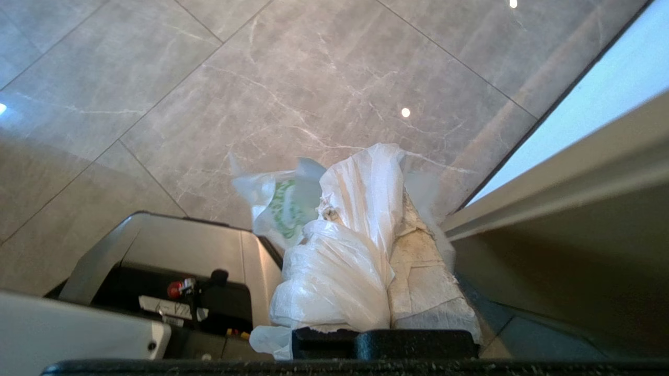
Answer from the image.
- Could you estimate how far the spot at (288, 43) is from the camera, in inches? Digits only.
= 39.2
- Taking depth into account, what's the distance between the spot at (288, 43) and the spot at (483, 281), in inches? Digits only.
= 32.2
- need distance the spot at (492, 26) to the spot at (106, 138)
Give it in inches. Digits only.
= 45.4
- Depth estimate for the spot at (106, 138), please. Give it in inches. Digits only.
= 38.4
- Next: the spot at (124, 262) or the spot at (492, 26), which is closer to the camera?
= spot at (124, 262)
